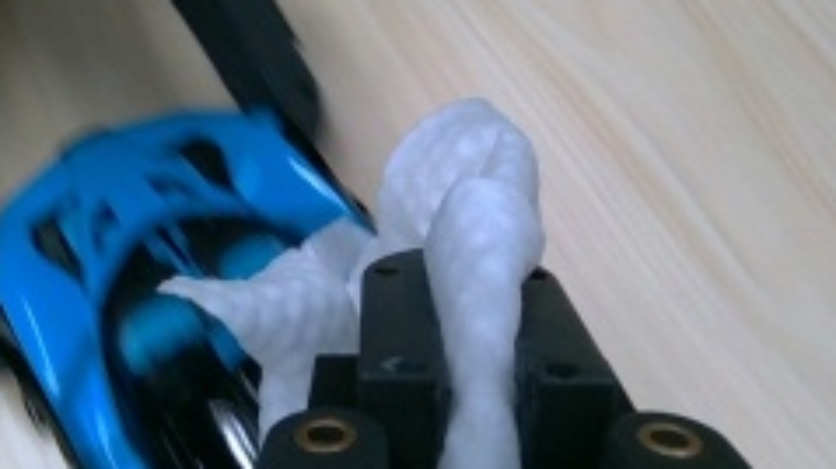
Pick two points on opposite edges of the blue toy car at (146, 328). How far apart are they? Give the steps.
Actual size ≈ 6.4 cm
Edge pixels: (45, 422), (320, 168)
Size in the image = √((320 - 45)² + (422 - 168)²) = 374 px
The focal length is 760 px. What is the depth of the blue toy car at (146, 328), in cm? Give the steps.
Distance from the camera = focal length · actual size / size in the image = 760 · 6.4 / 374 = 13.0 cm
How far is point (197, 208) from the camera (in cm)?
13.7
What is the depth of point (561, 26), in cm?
19.6
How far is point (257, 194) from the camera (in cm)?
14.0
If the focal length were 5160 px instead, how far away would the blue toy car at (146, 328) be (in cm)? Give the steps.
Distance from the camera = focal length · actual size / size in the image = 5160 · 6.4 / 374 = 88.3 cm
